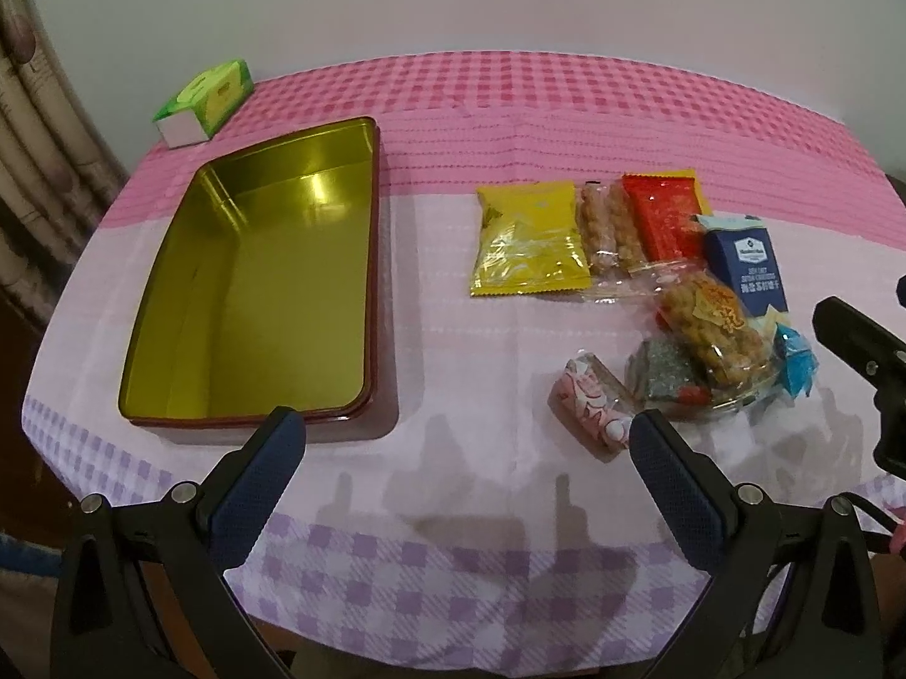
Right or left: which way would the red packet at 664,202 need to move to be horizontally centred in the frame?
left

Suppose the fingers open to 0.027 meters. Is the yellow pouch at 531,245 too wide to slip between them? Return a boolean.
true

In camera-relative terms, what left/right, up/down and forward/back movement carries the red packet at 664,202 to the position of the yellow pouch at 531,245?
0.10 meters to the left; 0.03 meters down; 0.00 meters forward

